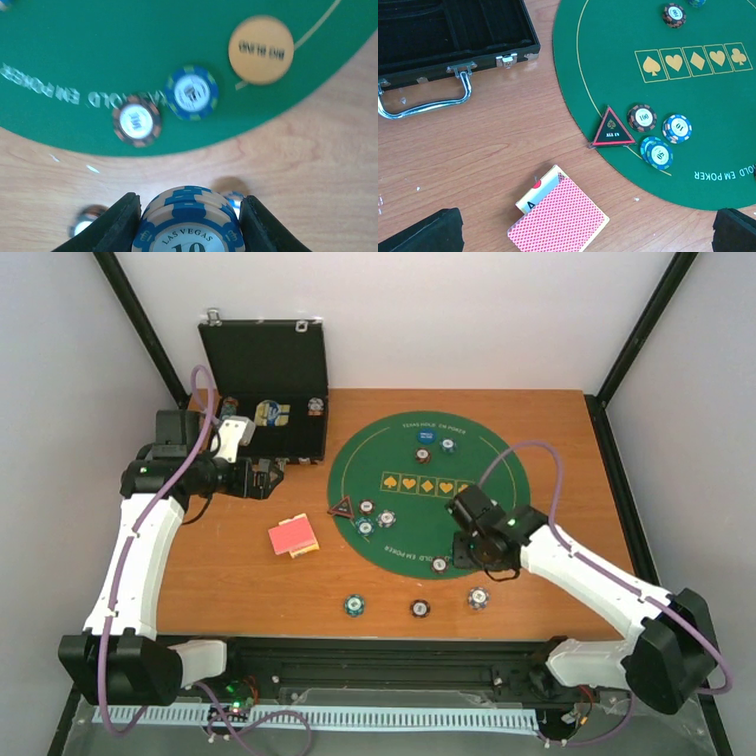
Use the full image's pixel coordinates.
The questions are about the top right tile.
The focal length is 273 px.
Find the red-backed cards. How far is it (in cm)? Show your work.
Pixel: (557, 230)
Edge pixels: (533, 206), (582, 249)
Size in pixels = sqrt((582 - 533)^2 + (249 - 206)^2) = 65 px
True size ≈ 7.3 cm
Distance from the camera = focal length * true size / size in pixels = 273 * 7.3 / 65 = 30.7 cm
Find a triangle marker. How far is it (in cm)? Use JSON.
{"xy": [611, 128], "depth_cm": 36.6}
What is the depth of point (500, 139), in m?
0.337
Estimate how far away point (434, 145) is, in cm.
31.6
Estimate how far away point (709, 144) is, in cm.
41.1
